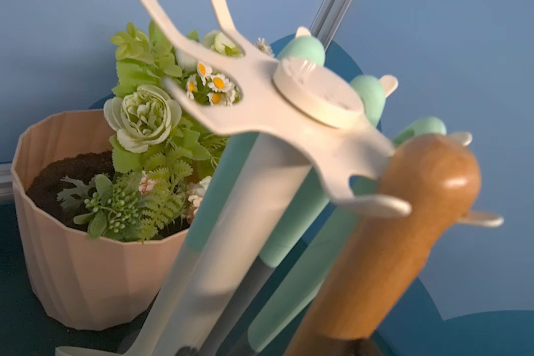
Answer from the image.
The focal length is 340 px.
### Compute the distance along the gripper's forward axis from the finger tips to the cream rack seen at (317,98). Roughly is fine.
approx. 1in

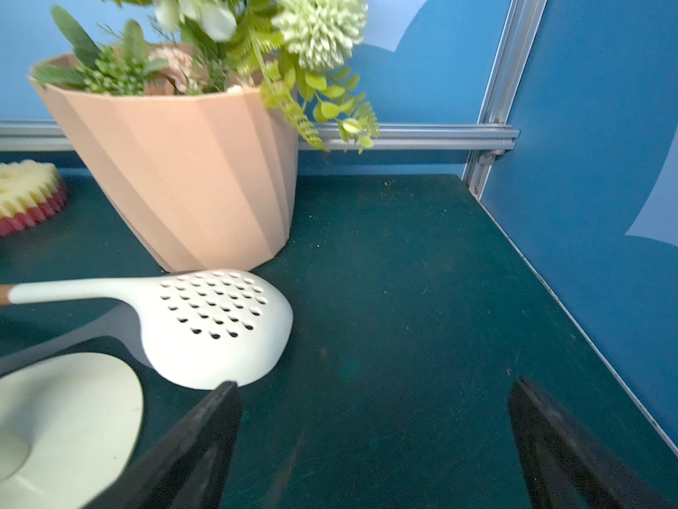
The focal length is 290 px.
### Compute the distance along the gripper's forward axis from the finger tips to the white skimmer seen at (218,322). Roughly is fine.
approx. 4in

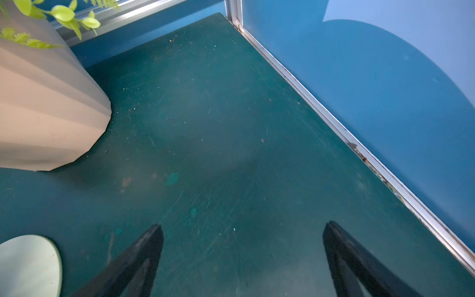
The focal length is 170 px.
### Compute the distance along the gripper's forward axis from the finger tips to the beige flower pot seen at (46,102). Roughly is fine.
approx. 5in

